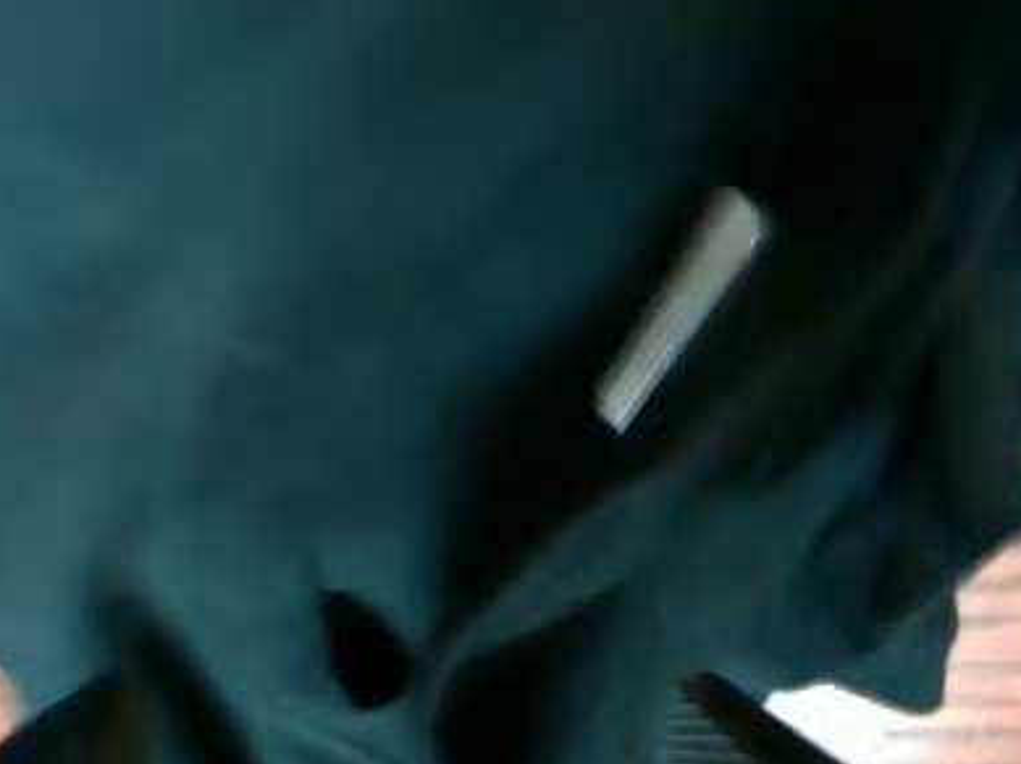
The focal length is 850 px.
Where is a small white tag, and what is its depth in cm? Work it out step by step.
Location: (678, 311)
Endpoints: (611, 426), (749, 200)
Span in the image = sqrt((749 - 611)^2 + (426 - 200)^2) = 265 px
True span ≈ 4.4 cm
Distance from the camera = focal length * true span / span in the image = 850 * 4.4 / 265 = 14.1 cm
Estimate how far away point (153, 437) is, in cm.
19.3
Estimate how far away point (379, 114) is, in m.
0.147
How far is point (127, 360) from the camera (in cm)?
18.6
